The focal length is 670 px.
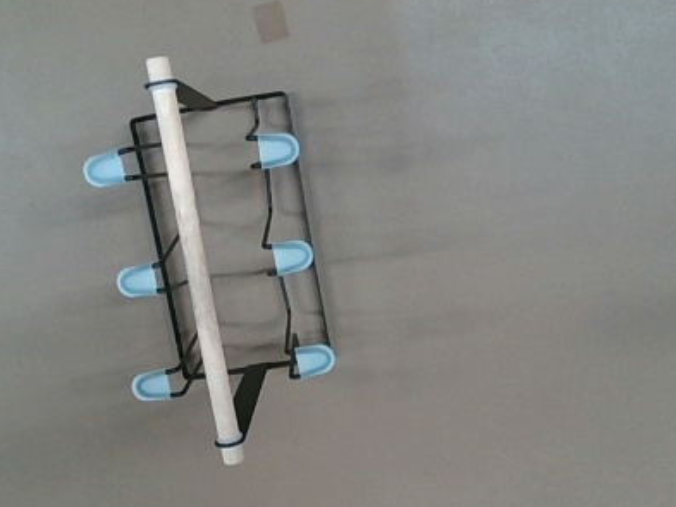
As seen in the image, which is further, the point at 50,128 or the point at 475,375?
the point at 475,375

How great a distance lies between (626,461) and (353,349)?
0.271 m

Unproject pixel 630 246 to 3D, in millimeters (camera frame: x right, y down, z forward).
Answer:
(247, -5, 577)

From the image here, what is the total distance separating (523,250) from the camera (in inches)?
22.65

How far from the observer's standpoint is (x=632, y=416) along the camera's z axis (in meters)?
0.598

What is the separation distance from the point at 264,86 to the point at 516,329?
297 millimetres

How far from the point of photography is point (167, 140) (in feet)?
1.231

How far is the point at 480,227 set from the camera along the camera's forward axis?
1.875ft

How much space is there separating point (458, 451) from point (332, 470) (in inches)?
4.55

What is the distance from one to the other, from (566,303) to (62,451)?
1.550 ft

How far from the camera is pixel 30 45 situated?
54.2 centimetres

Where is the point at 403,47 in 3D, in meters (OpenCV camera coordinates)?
(0.052, -0.165, 0.550)

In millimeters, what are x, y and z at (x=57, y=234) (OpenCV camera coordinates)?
(-242, -16, 564)

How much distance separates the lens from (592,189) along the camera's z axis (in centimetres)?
56.9

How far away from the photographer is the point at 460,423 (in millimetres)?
596

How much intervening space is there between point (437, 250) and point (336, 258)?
8.6 cm

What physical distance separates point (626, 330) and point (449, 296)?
158mm

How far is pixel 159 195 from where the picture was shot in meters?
0.561

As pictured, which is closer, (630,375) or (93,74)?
(93,74)

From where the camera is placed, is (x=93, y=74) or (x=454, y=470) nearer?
(x=93, y=74)

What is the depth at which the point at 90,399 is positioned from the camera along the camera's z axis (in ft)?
1.921
